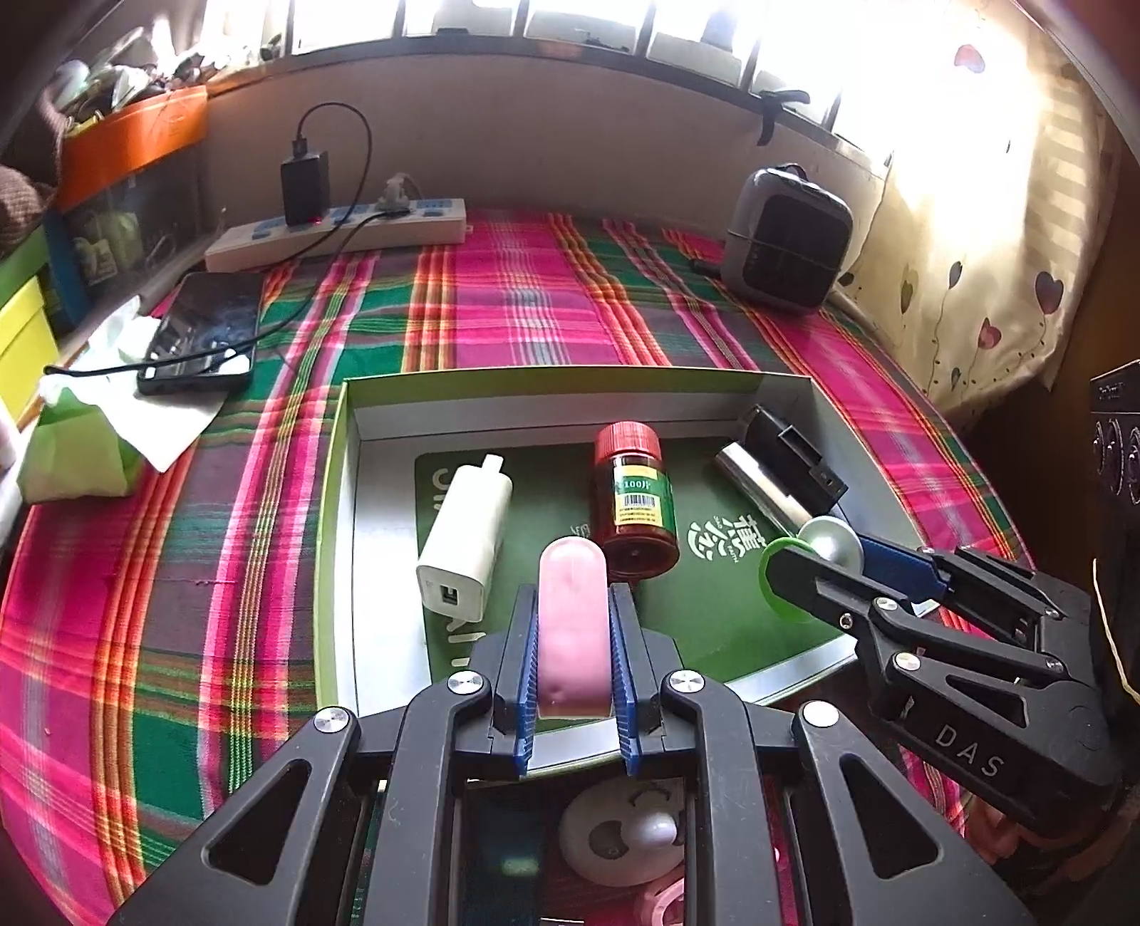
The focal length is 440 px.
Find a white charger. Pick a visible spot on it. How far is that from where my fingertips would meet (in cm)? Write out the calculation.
Where the fingertips would meet: at (567, 598), depth ~ 13.1 cm
White charger: at (457, 560), depth ~ 11.6 cm
Forward = object depth - fingertip depth = 11.6 - 13.1 = -1.5 cm
Right of the fingertips ~ -3.0 cm
Down from the fingertips ~ -1.4 cm
Distance = sqrt(forward**2 + right**2 + down**2) = sqrt((-1.5)**2 + (-3.0)**2 + (-1.4)**2) = 3.6 cm
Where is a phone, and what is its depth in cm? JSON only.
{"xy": [215, 310], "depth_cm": 20.5}
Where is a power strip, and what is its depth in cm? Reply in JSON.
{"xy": [263, 242], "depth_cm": 26.8}
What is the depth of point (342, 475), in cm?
14.3
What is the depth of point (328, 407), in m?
0.19
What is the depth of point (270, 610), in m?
0.13
